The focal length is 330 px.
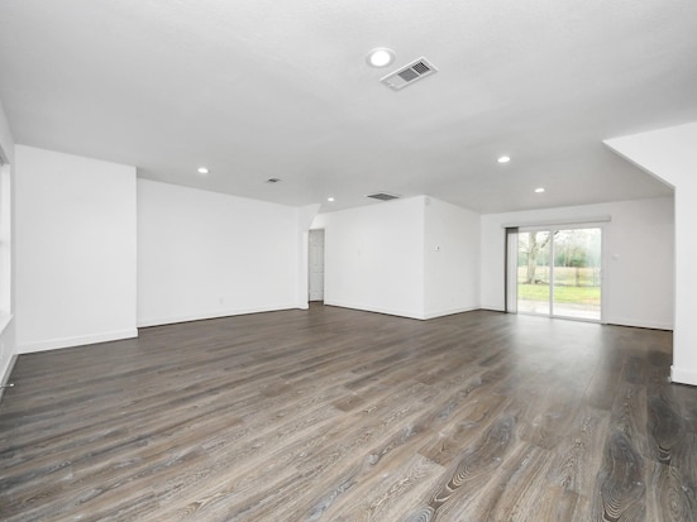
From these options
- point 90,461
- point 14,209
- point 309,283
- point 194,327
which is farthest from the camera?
point 309,283

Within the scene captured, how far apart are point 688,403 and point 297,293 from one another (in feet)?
21.0

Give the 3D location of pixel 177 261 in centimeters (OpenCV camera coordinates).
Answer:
(-310, 0, 578)

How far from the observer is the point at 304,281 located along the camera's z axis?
774 centimetres

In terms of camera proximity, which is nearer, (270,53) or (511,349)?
(270,53)

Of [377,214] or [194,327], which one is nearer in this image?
[194,327]

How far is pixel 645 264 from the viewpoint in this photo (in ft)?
20.4

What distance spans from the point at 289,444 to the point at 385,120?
2.76 m

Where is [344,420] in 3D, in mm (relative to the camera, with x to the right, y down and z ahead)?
(-33, 1141, 2335)

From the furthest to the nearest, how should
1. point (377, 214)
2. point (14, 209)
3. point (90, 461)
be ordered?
1. point (377, 214)
2. point (14, 209)
3. point (90, 461)

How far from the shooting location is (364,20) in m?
1.79

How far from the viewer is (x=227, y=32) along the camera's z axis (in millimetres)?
1873

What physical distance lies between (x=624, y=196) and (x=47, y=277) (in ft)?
29.5

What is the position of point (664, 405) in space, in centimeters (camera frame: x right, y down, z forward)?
(254, 116, 272)

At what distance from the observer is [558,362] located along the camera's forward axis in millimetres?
3858

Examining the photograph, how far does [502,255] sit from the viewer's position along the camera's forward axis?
8.01 meters

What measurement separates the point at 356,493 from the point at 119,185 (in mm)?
4795

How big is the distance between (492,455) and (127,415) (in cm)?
251

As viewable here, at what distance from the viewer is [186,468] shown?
5.78 ft

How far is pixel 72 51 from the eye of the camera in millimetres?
2018

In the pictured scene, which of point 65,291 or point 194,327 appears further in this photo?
point 194,327

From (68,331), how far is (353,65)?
4615 millimetres

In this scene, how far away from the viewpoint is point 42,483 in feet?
5.27
